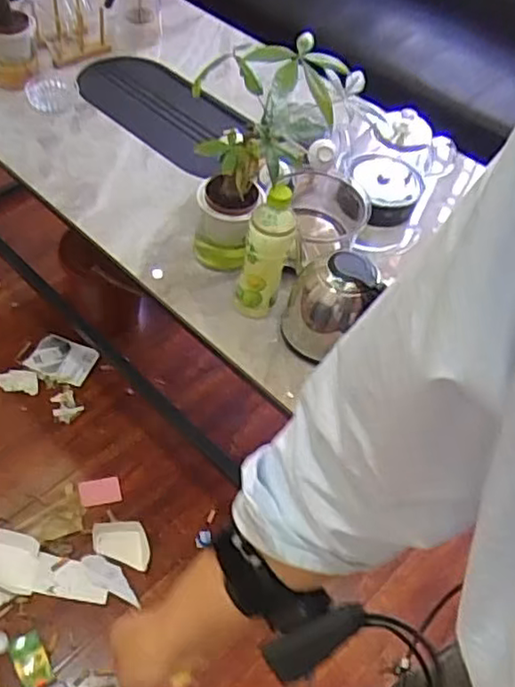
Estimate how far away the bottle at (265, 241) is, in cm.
89.5
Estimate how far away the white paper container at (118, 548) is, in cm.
124.6
